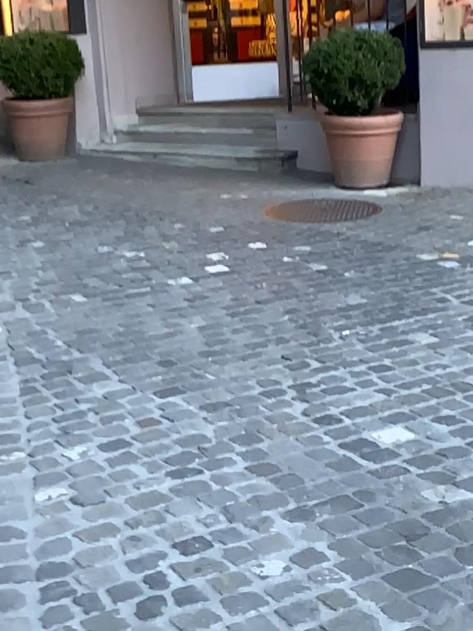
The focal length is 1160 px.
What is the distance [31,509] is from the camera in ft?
9.79

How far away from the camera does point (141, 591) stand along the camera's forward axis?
254 cm

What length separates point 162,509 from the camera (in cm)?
295

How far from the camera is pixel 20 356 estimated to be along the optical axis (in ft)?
14.0

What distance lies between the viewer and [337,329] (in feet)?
14.8

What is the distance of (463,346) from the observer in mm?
4275

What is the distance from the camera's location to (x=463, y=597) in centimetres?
244

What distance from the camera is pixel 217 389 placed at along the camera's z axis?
12.7 ft

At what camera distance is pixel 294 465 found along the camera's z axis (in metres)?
3.20
